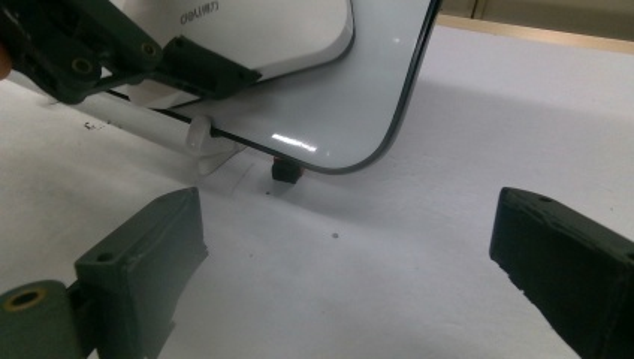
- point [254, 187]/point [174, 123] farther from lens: point [174, 123]
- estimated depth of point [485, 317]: 13.2 cm
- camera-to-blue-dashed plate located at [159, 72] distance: blue-dashed plate not visible
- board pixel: [359, 96]
